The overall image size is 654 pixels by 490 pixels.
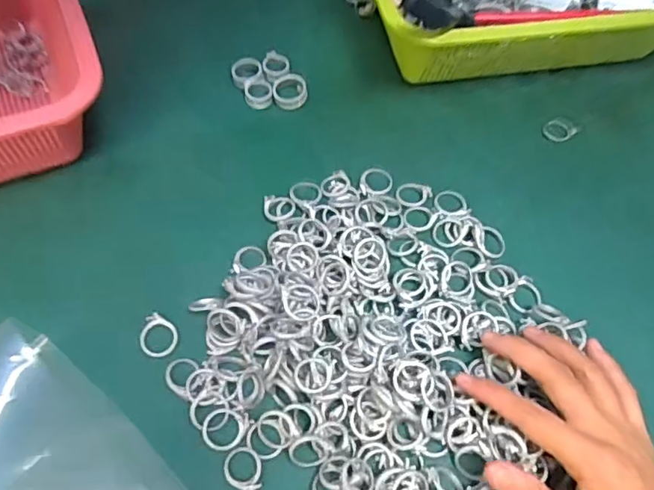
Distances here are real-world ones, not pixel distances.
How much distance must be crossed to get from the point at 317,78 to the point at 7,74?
24.7 cm

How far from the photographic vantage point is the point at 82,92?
1.192 feet

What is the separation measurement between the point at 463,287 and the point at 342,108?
0.172m

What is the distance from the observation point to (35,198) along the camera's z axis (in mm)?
406

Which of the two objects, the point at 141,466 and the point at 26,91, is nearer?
the point at 141,466

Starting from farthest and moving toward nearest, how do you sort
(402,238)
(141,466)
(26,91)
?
(26,91) → (402,238) → (141,466)

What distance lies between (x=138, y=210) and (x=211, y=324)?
115 millimetres

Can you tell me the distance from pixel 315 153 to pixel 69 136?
177mm

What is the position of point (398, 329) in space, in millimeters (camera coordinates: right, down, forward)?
(44, 52, 366)

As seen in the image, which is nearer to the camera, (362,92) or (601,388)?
(601,388)

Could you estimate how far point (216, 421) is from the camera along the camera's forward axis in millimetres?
335

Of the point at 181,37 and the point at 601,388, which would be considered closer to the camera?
the point at 601,388

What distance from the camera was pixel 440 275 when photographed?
1.276ft

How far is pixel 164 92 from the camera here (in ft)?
1.509

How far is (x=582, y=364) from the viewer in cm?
33.6

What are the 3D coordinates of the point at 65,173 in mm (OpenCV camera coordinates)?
(-190, -52, 418)

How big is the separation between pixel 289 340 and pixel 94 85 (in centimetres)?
20.3

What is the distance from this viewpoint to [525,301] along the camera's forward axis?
15.43 inches

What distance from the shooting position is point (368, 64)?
48.9 centimetres

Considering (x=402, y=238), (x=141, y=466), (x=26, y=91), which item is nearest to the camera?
(x=141, y=466)

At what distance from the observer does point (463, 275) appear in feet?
1.304

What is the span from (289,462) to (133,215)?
205 mm

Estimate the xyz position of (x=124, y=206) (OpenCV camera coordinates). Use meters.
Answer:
(-0.146, -0.028, 0.418)
